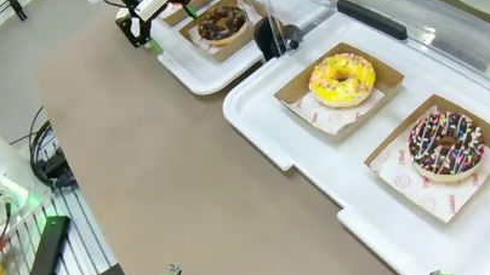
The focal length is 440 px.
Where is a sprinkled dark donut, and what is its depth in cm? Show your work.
Position in the image: (222, 22)
Edge pixels: (199, 33), (244, 13)
Apparent span = √((244 - 199)² + (33 - 13)²) = 49 px
Real span ≈ 9.3 cm
Depth = focal length · real span / apparent span = 440 · 9.3 / 49 = 83.5 cm
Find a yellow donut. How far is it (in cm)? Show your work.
Position in the image: (343, 79)
Edge pixels: (311, 80), (374, 80)
Apparent span = 374 - 311 = 63 px
Real span ≈ 9.0 cm
Depth = focal length · real span / apparent span = 440 · 9.0 / 63 = 62.9 cm
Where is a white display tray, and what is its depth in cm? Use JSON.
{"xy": [469, 248], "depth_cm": 44.7}
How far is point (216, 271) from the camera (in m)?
0.53
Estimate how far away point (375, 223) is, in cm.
49.8
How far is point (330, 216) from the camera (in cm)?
53.3
